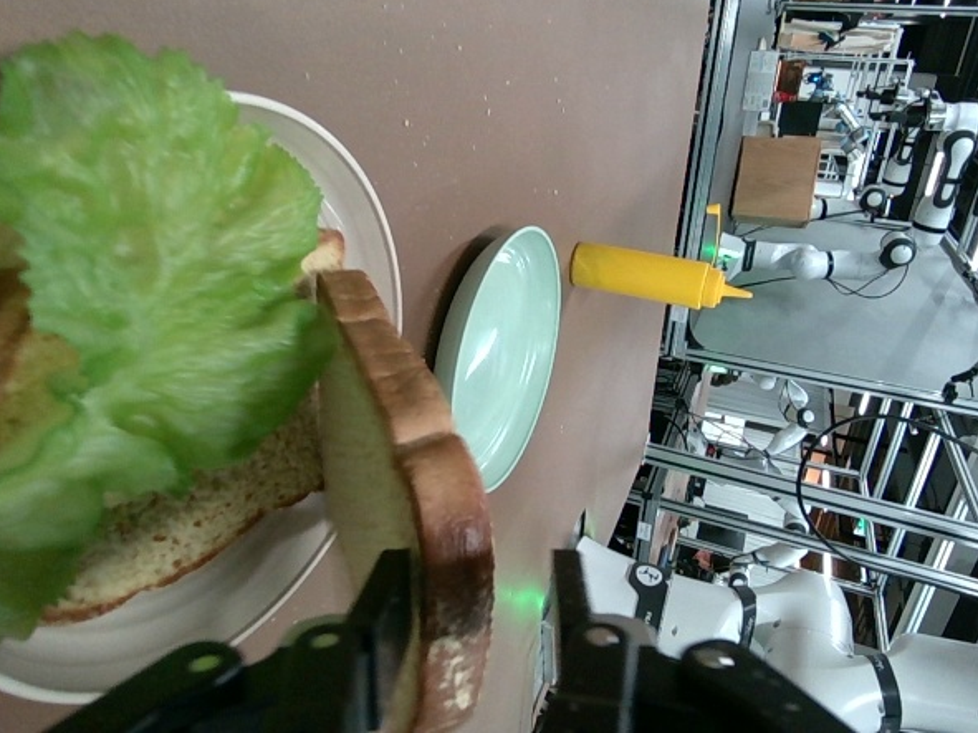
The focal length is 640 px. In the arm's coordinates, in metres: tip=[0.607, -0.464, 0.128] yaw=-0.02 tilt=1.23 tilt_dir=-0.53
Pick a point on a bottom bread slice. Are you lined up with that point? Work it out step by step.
Bottom bread slice: pixel (151, 517)
Going straight down, the gripper lands at: (481, 585)
Gap right in the image ≈ -0.004 m
Gap up in the image ≈ -0.018 m (measured in the arm's xy plane; from this camera angle, the point appears above the landing spot)
Image right, in the arm's axes = (cos(yaw), sin(yaw)) = (cos(-0.02), sin(-0.02)) = (1.000, -0.020)
Image up, in the arm's axes = (-sin(yaw), cos(yaw)) = (0.020, 1.000)
Move = gap right · image right + gap up · image up = -0.004 · (1.000, -0.020) + (-0.018) · (0.020, 1.000) = (-0.004, -0.018) m
Goal = tip + move = (0.607, -0.464) + (-0.004, -0.018) = (0.603, -0.482) m
Length of the move = √((-0.004)² + (-0.018)²) = 0.018 m
Lined up (within 0.02 m)? 0.018 < 0.02, so yes
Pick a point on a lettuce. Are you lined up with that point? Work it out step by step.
Lettuce: pixel (144, 303)
Going straight down, the gripper lands at: (481, 585)
Gap right in the image ≈ 0.011 m (measured in the arm's xy plane; from this camera angle, the point appears left of the landing spot)
Gap up in the image ≈ 0.057 m
Image right, in the arm's axes = (cos(yaw), sin(yaw)) = (cos(-0.02), sin(-0.02)) = (1.000, -0.020)
Image up, in the arm's axes = (-sin(yaw), cos(yaw)) = (0.020, 1.000)
Move = gap right · image right + gap up · image up = 0.011 · (1.000, -0.020) + 0.057 · (0.020, 1.000) = (0.012, 0.057) m
Goal = tip + move = (0.607, -0.464) + (0.012, 0.057) = (0.619, -0.407) m
Length of the move = √(0.012² + 0.057²) = 0.058 m
Lined up (within 0.02 m)? 0.058 ≥ 0.02, so no
